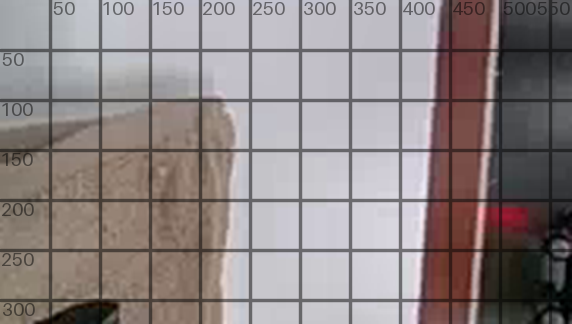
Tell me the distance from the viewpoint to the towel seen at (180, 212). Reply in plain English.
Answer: From where the picture was taken, the towel seen at (180, 212) is about 29.3 centimeters away.
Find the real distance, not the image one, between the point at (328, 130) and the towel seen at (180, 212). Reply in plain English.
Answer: A string stretched from the point at (328, 130) to the towel seen at (180, 212) would measure 12.6 centimeters.
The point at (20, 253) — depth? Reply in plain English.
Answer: The camera is separated from the point at (20, 253) by 24.7 centimeters.
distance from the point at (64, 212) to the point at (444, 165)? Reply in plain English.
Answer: The 3D distance between the point at (64, 212) and the point at (444, 165) comes to 269.5 centimeters.
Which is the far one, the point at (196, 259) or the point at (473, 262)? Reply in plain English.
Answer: For the point at (196, 259) versus the point at (473, 262), the deeper object is the point at (473, 262).
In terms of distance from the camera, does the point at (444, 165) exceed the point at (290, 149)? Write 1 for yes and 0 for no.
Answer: 1
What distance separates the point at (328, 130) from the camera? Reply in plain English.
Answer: The camera sees the point at (328, 130) at a depth of 39.2 centimeters.
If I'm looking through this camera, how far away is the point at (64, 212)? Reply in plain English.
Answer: The image puts the point at (64, 212) at a depth of 25.7 centimeters.
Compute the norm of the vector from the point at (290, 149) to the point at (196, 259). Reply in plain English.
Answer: The vector from the point at (290, 149) to the point at (196, 259) has a length of 8.9 centimeters.
